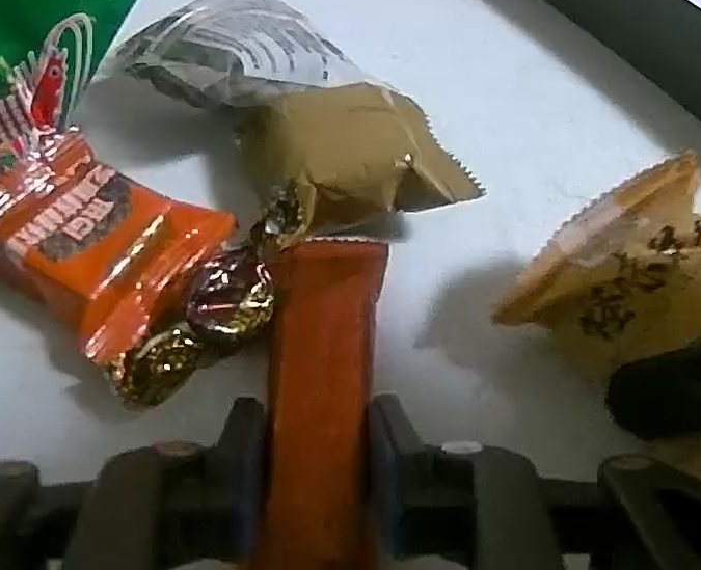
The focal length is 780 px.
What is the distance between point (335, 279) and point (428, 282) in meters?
0.039

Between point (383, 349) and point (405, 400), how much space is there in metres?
0.016

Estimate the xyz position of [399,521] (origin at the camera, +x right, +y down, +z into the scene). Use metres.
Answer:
(0.008, 0.036, 0.113)

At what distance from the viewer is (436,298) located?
0.206 meters

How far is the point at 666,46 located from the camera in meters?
0.279

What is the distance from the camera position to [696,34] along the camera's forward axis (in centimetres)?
26.0

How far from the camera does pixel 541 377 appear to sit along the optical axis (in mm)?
188

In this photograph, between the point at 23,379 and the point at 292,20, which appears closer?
the point at 23,379

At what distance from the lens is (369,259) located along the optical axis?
184 millimetres

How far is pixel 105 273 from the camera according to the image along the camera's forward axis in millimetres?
180

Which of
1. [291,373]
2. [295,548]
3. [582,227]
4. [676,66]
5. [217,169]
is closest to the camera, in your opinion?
[295,548]

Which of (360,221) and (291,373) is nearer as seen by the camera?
(291,373)

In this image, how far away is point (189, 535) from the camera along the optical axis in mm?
99

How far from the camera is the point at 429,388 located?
184mm

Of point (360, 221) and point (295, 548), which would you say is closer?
point (295, 548)

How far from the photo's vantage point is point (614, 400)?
0.537 ft

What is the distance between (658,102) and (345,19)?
13.6cm

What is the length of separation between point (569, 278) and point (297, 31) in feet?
0.416

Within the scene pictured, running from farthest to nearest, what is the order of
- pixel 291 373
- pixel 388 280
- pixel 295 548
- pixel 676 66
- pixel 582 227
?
pixel 676 66 → pixel 388 280 → pixel 582 227 → pixel 291 373 → pixel 295 548

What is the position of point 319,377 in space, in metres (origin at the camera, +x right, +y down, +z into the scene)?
(-0.006, 0.019, 0.159)

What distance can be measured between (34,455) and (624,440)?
0.453 feet

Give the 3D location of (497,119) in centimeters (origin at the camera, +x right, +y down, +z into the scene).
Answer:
(5.3, -5.8, 26.6)

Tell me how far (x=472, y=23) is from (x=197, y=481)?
267 millimetres
